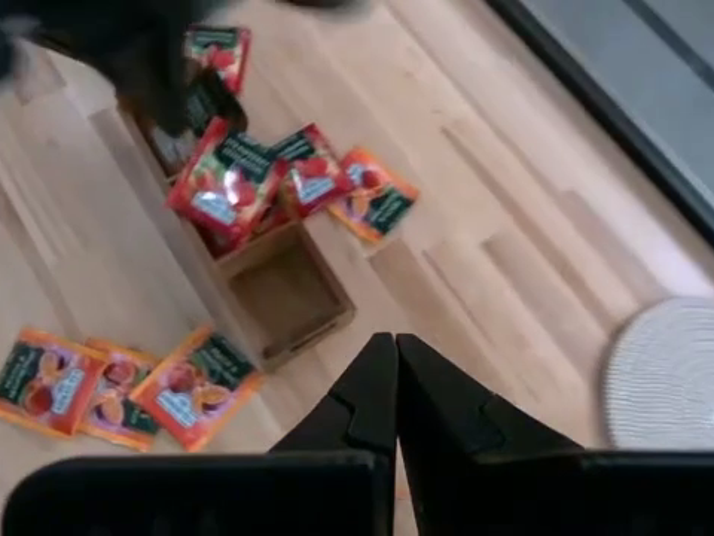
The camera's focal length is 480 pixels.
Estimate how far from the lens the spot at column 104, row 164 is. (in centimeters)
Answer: It's 41.9 centimeters away.
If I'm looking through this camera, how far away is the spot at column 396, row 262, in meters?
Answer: Maybe 0.414 meters.
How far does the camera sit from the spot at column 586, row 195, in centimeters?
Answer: 45.1 centimeters from the camera.
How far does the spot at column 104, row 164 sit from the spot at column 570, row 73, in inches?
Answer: About 17.6 inches apart.
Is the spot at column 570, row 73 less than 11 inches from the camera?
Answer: no
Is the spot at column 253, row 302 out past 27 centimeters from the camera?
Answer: yes
